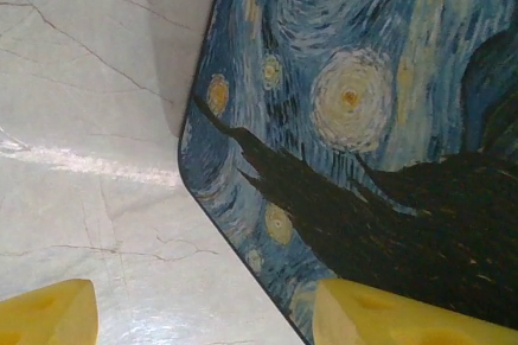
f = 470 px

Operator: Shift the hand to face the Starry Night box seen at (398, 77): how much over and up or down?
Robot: Go 0.038 m to the right and 0.041 m up.
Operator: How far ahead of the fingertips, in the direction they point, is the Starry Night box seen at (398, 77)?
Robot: Roughly 0.018 m ahead of the tips.
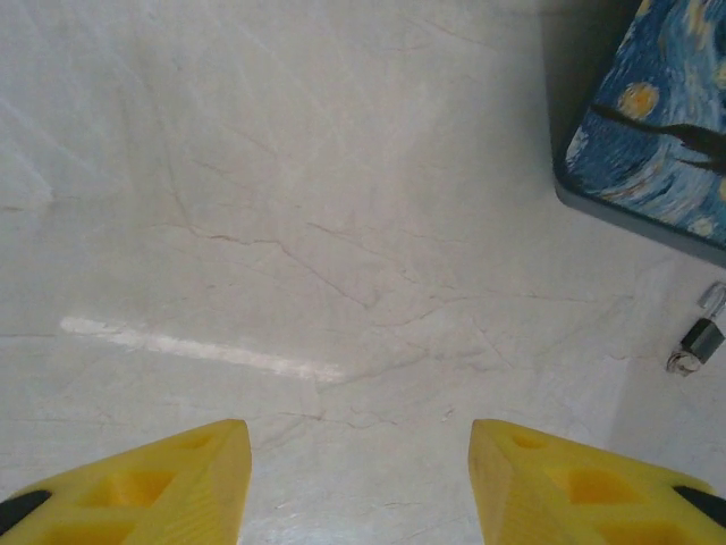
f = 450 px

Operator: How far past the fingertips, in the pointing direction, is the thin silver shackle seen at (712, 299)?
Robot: The thin silver shackle seen at (712, 299) is 0.248 m ahead.
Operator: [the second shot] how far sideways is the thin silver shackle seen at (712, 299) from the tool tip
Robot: 0.293 m to the right, approximately.
